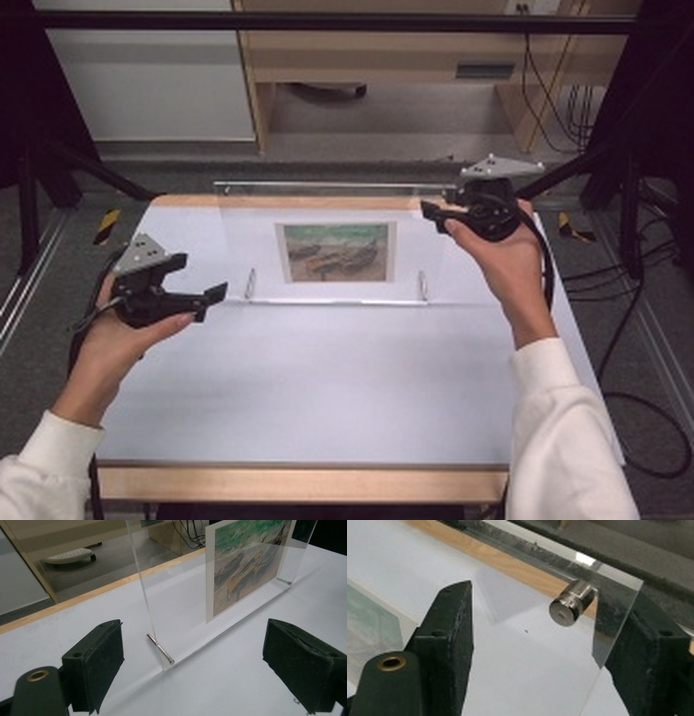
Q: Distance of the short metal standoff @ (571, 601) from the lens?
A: Maybe 78mm.
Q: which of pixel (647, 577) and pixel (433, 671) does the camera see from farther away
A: The farther one is pixel (647, 577).
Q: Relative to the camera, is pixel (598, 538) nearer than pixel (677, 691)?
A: no
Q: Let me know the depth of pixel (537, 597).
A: Maybe 87mm.
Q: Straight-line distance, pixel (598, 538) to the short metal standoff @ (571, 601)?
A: That's roughly 1500mm.
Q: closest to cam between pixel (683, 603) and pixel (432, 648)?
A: Pretty sure it's pixel (432, 648).
